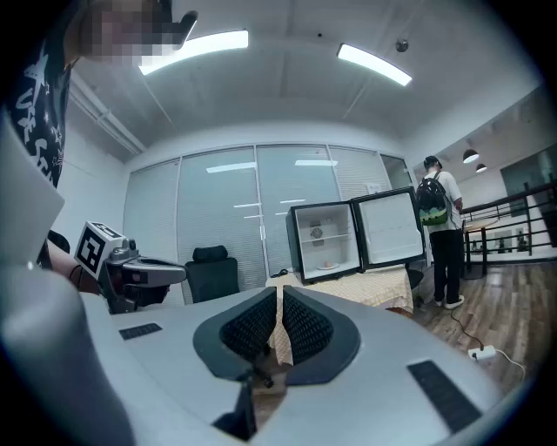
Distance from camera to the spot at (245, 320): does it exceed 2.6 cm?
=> Yes.
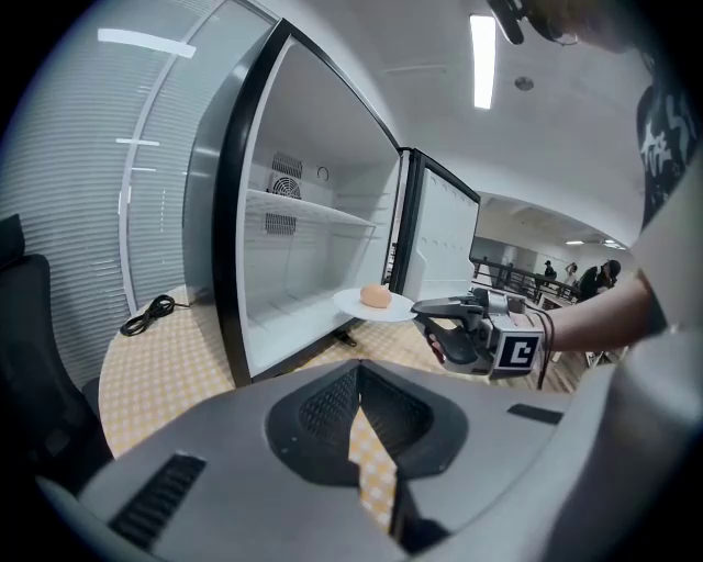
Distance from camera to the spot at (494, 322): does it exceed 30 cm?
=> No.
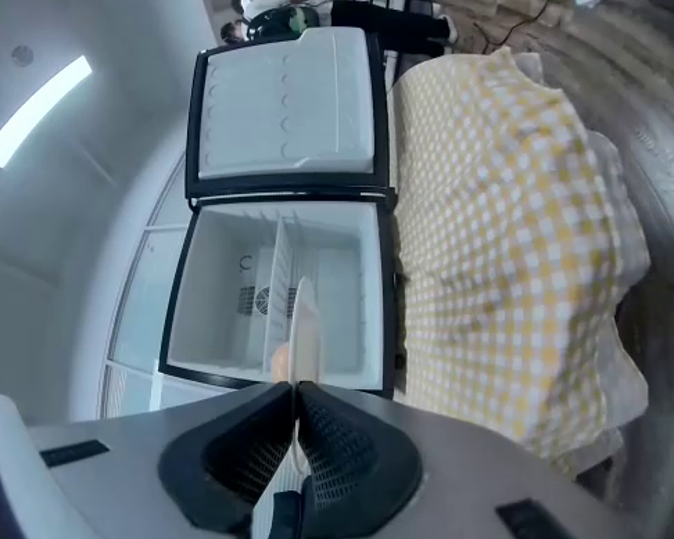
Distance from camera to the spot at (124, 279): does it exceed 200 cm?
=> No.
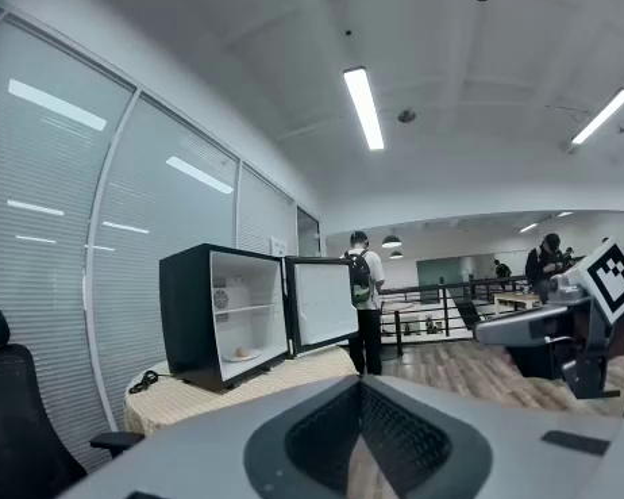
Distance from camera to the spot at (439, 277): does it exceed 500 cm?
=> No.
